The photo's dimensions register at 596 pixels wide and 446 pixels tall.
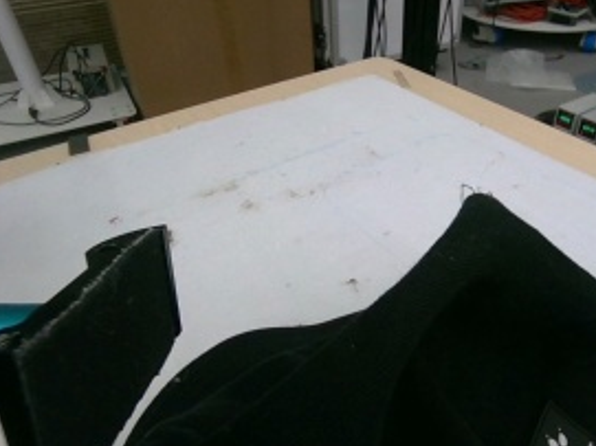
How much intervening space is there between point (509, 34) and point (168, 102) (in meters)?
2.05

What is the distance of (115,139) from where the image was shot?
0.56 metres

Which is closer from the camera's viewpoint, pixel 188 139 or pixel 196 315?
pixel 196 315

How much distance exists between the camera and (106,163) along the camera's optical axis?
1.601ft

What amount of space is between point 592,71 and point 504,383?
2649 mm

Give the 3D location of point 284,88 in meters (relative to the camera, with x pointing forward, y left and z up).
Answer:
(0.649, 0.016, 0.181)

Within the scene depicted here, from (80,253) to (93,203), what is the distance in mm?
69

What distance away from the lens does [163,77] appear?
1.86 meters

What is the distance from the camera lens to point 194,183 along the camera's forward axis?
0.44 m

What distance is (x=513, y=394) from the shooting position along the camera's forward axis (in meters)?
0.15

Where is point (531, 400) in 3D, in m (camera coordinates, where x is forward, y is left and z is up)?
(0.152, -0.078, -0.060)

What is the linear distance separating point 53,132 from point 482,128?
1.74 metres

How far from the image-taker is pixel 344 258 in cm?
34.4

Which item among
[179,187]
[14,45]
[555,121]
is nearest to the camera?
[179,187]

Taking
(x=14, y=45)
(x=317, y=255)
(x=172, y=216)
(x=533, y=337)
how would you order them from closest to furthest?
(x=533, y=337) < (x=317, y=255) < (x=172, y=216) < (x=14, y=45)

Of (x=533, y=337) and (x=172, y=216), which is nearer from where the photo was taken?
(x=533, y=337)

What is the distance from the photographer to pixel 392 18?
197.8cm

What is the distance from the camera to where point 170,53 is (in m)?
1.83

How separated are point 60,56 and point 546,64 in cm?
235.9

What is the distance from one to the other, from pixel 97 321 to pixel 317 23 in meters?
2.13

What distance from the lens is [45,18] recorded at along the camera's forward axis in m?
2.19

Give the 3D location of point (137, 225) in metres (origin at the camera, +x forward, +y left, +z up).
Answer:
(0.400, 0.127, -0.002)
